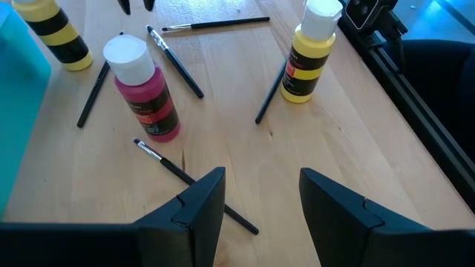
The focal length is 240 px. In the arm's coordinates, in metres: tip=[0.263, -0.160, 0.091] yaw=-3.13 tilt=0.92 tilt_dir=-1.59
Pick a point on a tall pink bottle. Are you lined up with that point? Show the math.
Tall pink bottle: at (141, 84)
Where the gripper would land if lowered straight down: (248, 224)
Offset right in the picture ≈ -0.077 m
Offset up in the picture ≈ 0.076 m
Picture right, in the arm's axes = (cos(yaw), sin(yaw)) = (cos(-3.13), sin(-3.13)) = (-1.000, -0.012)
Picture up, in the arm's axes = (-sin(yaw), cos(yaw)) = (0.012, -1.000)
Move = offset right · picture right + offset up · picture up = -0.077 · (-1.000, -0.012) + 0.076 · (0.012, -1.000) = (0.078, -0.075) m
Goal = tip + move = (0.263, -0.160) + (0.078, -0.075) = (0.341, -0.235) m
Length of the move = √(0.078² + (-0.075)²) = 0.108 m
Lined up (within 0.02 m)? 0.108 ≥ 0.02, so no
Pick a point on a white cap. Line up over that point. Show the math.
White cap: at (128, 56)
Where the gripper would land if lowered straight down: (248, 224)
Offset right in the picture ≈ -0.080 m
Offset up in the picture ≈ 0.079 m
Picture right, in the arm's axes = (cos(yaw), sin(yaw)) = (cos(-3.13), sin(-3.13)) = (-1.000, -0.012)
Picture up, in the arm's axes = (-sin(yaw), cos(yaw)) = (0.012, -1.000)
Move = offset right · picture right + offset up · picture up = -0.080 · (-1.000, -0.012) + 0.079 · (0.012, -1.000) = (0.081, -0.078) m
Goal = tip + move = (0.263, -0.160) + (0.081, -0.078) = (0.344, -0.238) m
Length of the move = √(0.081² + (-0.078)²) = 0.112 m
Lined up before the move (within 0.02 m)? 0.112 ≥ 0.02, so no
